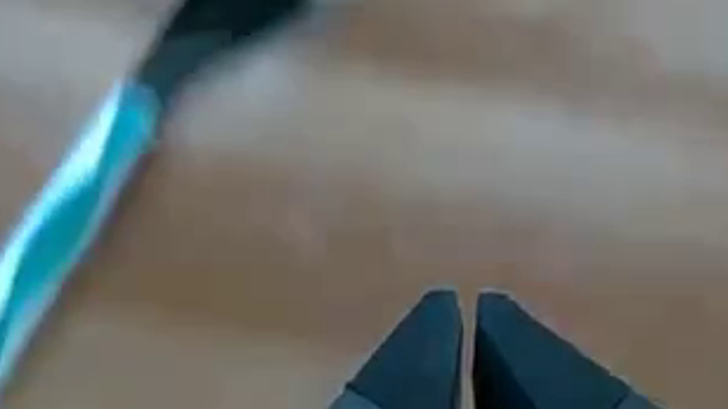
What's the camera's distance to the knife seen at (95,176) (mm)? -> 113
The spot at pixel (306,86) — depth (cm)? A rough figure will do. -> 11
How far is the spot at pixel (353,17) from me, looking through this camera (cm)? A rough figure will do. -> 11
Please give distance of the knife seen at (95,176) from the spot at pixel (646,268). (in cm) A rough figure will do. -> 8
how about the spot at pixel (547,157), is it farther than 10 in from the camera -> No
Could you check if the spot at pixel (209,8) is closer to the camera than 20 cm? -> Yes
